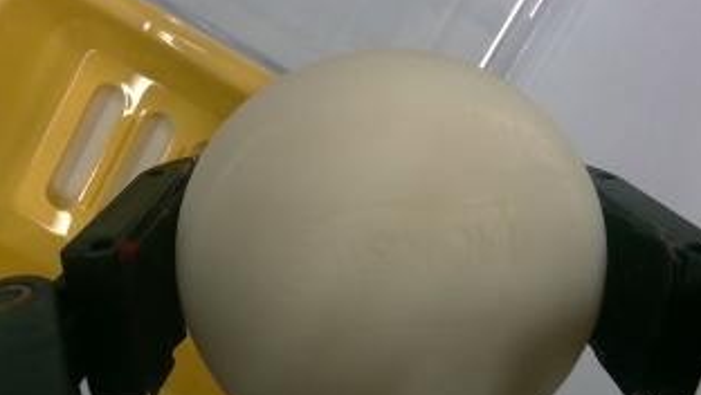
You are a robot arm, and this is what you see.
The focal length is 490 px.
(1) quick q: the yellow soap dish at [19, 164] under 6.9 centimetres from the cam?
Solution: no
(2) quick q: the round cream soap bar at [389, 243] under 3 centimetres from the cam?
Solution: no
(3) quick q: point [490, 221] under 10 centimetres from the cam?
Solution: yes
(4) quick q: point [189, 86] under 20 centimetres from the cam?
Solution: yes
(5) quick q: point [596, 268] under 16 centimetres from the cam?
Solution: yes
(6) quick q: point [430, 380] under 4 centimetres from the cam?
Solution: no
